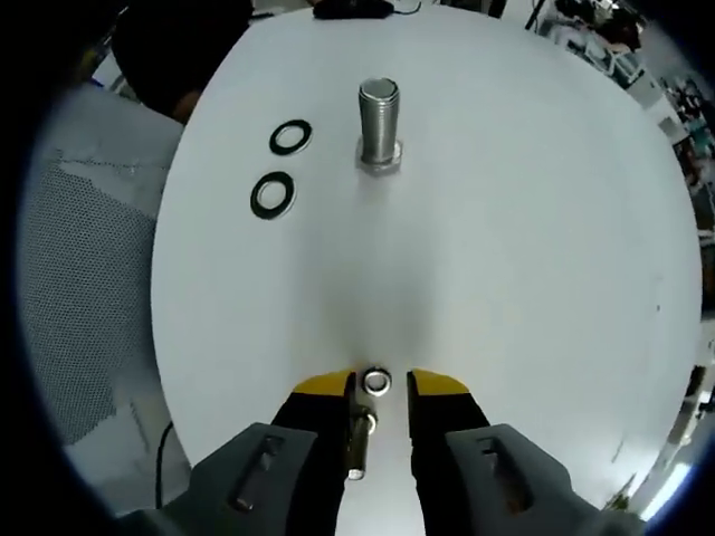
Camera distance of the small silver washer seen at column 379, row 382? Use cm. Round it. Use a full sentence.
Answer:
Looking through the camera, the small silver washer seen at column 379, row 382 is about 14 cm away.
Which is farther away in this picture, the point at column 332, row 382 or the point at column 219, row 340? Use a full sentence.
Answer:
Of the point at column 332, row 382 and the point at column 219, row 340, the more distant from the viewpoint is the point at column 219, row 340.
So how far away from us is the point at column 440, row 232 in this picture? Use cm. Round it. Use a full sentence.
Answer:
The distance from the camera to the point at column 440, row 232 is 14 cm.
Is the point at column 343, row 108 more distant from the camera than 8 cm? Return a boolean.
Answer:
True
